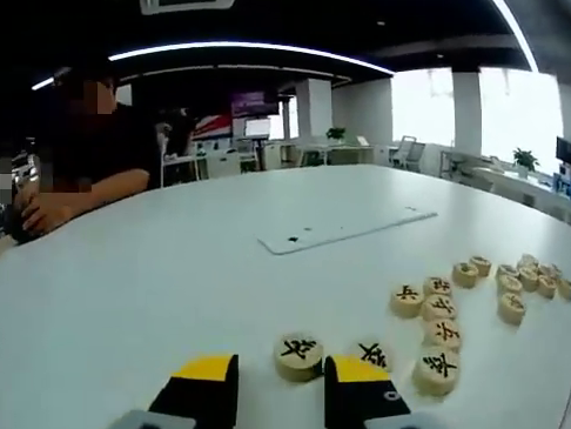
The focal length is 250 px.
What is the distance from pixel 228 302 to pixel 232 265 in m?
0.06

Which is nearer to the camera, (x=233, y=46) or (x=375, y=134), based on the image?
(x=233, y=46)

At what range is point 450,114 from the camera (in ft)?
12.12

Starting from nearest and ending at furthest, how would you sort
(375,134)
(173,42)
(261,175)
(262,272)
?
(262,272) → (261,175) → (173,42) → (375,134)

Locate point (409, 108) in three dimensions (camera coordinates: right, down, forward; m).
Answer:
(2.640, -2.317, 4.495)

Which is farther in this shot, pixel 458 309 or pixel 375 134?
pixel 375 134

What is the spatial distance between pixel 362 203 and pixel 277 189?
200 mm

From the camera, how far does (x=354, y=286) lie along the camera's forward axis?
188 millimetres

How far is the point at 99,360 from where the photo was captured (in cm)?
10.5

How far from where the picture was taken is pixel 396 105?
477.1cm

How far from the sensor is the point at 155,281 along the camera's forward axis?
200mm

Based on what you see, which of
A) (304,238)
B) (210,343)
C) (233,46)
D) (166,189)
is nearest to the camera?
(210,343)

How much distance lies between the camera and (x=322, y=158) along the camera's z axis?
4181 millimetres

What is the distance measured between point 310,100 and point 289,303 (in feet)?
20.91

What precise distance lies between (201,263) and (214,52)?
192.37 inches

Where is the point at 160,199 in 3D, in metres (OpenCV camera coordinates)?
(-0.300, -0.043, 0.545)

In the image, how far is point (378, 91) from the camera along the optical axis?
510.7 cm

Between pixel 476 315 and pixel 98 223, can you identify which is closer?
pixel 476 315

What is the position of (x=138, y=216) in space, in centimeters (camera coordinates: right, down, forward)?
(-28.1, -0.2, 41.6)

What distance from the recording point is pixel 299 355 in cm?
11.2

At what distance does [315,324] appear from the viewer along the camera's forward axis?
0.15 metres

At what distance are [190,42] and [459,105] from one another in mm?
4686

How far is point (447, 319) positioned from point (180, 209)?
0.44 meters
